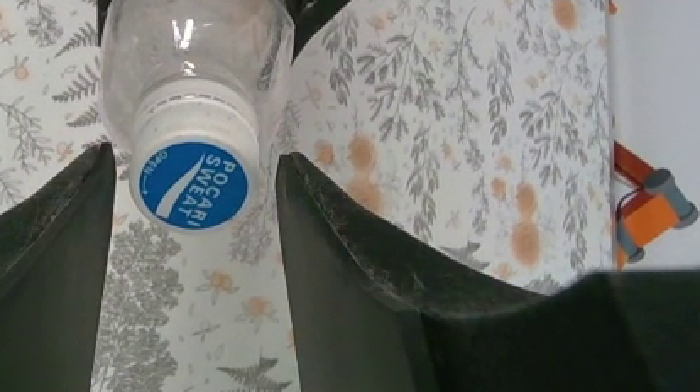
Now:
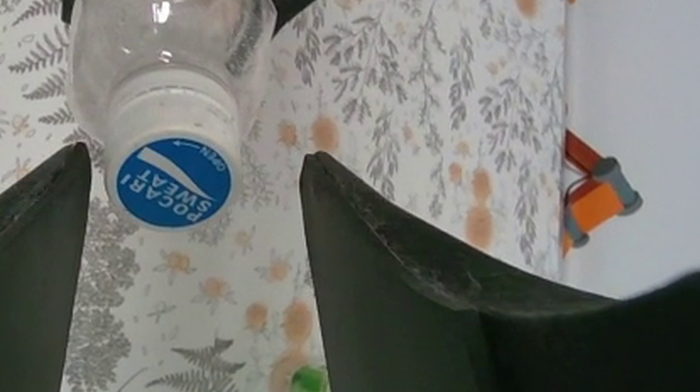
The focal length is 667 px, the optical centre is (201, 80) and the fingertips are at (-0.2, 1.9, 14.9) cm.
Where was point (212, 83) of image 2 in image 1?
[230, 92]
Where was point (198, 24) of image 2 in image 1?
[219, 38]
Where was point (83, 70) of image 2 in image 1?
[113, 85]
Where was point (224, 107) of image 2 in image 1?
[242, 114]
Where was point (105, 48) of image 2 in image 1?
[132, 63]
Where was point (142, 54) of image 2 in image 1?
[165, 66]
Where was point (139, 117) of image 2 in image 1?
[160, 123]
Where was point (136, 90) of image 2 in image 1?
[158, 99]
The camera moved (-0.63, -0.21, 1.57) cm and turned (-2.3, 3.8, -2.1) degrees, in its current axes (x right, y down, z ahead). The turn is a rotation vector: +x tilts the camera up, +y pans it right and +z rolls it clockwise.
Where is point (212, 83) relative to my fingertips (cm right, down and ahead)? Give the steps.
In image 1: (230, 92)
Lens distortion: small
Corrected for the turn = (230, 92) rotated by (2.3, -3.8, 2.1) degrees = (186, 65)
Disparity in x = 186 - 212 = -26 px
Pixels from centre = 186 - 201 = -15 px
Depth = (focal length * move right - pixels from centre * move ahead) / disparity = (667 * (-0.63) - (-15) * 1.57) / (-26) = (-420.21 - (-23.55)) / (-26) = -396.66 / (-26) = 15.3 cm
Right of the camera = (x - centre x) * depth / focal length = (212 - 201) * 15.3 / 667 = 0.3 cm
Down from the camera = (y - centre y) * depth / focal length = (83 - 80) * 15.3 / 667 = 0.1 cm
From the fingertips = (right, down, depth) - fingertips = (0.3, 0.1, 15.3) - (-0.2, 1.9, 14.9) = (0.5, -1.8, 0.4) cm
Would the fingertips close on that exact spot? no
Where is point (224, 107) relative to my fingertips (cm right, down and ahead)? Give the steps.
In image 1: (242, 114)
Lens distortion: small
Corrected for the turn = (242, 114) rotated by (2.3, -3.8, 2.1) degrees = (197, 88)
Disparity in x = 197 - 224 = -27 px
Pixels from centre = 197 - 201 = -4 px
Depth = (focal length * move right - pixels from centre * move ahead) / disparity = (667 * (-0.63) - (-4) * 1.57) / (-27) = (-420.21 - (-6.28)) / (-27) = -413.93 / (-27) = 15.3 cm
Right of the camera = (x - centre x) * depth / focal length = (224 - 201) * 15.3 / 667 = 0.5 cm
Down from the camera = (y - centre y) * depth / focal length = (107 - 80) * 15.3 / 667 = 0.6 cm
From the fingertips = (right, down, depth) - fingertips = (0.5, 0.6, 15.3) - (-0.2, 1.9, 14.9) = (0.7, -1.3, 0.4) cm
Would the fingertips close on that exact spot? maybe
